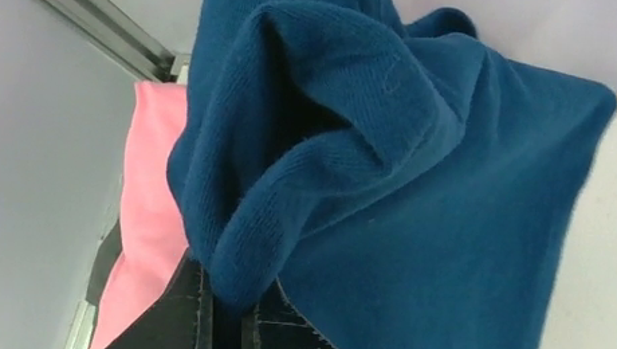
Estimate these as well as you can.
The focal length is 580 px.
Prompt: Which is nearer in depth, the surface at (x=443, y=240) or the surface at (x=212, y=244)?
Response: The surface at (x=212, y=244)

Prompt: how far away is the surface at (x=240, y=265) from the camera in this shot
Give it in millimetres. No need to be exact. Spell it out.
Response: One hundred millimetres

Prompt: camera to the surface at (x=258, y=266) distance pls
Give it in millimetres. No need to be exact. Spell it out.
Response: One hundred three millimetres

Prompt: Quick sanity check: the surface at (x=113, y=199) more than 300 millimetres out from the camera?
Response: Yes

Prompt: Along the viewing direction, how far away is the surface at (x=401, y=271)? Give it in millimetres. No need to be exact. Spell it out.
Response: One hundred sixty-nine millimetres

